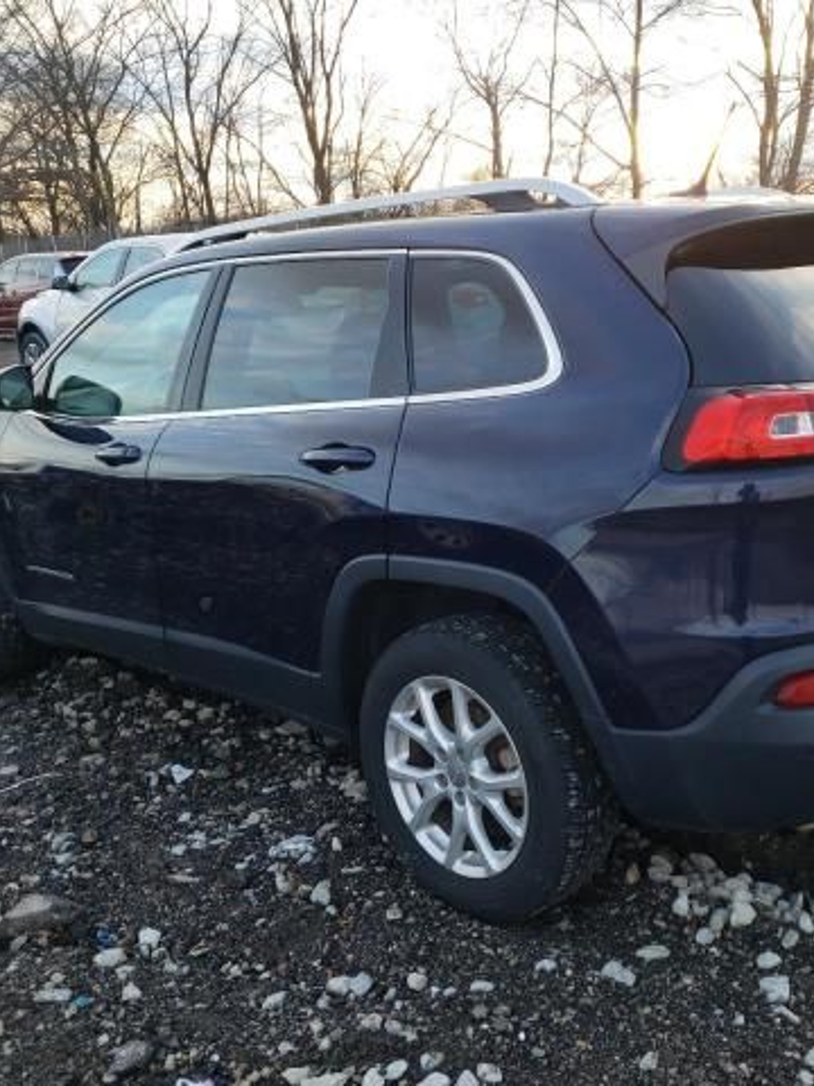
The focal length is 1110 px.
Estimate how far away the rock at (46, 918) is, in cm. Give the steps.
Opposite edges: (2, 917), (82, 914)
True size ≈ 21.3 cm
Size in pixels = √((82 - 2)² + (917 - 914)²) = 80 px
Depth = focal length · true size / size in pixels = 1110 · 21.3 / 80 = 295.5 cm
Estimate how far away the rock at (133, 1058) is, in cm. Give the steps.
Opposite edges: (107, 1071), (153, 1048)
True size ≈ 11.3 cm
Size in pixels = √((153 - 107)² + (1071 - 1048)²) = 51 px
Depth = focal length · true size / size in pixels = 1110 · 11.3 / 51 = 245.9 cm
